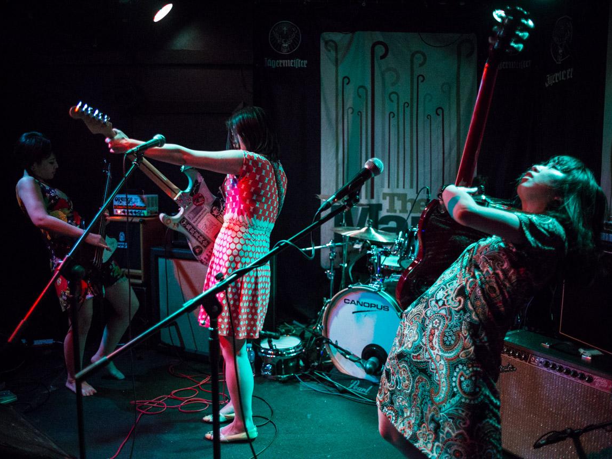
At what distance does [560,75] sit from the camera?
377cm

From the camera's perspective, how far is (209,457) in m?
2.54

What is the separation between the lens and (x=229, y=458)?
2505 mm

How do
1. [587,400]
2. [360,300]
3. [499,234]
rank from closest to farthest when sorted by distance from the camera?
1. [499,234]
2. [587,400]
3. [360,300]

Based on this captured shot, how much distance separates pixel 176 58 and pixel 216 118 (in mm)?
661

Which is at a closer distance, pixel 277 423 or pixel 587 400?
pixel 587 400

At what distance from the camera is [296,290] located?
4.76 meters

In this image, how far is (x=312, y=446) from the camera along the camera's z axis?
105 inches

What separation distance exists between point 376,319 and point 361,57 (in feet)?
8.33

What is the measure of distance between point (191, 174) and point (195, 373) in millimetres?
1595

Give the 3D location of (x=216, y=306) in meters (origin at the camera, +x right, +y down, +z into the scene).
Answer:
(-0.28, 0.24, 1.47)

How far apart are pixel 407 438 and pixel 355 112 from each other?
3.52 metres

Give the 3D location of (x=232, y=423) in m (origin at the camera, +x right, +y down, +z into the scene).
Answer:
(-0.42, 1.10, 2.67)

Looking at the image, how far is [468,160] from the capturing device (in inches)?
62.3

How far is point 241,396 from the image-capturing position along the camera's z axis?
2547 mm

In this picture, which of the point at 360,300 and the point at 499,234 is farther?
the point at 360,300

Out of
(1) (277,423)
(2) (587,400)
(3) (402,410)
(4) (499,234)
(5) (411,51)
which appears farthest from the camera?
(5) (411,51)

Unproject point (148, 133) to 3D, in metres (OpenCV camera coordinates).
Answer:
(-1.52, -0.93, 4.54)

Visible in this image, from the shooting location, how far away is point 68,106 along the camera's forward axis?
444 cm

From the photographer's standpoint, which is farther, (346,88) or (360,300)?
(346,88)

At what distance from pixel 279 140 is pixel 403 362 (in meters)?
3.34

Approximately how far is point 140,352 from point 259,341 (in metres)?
1.18

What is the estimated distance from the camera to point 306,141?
4.65m
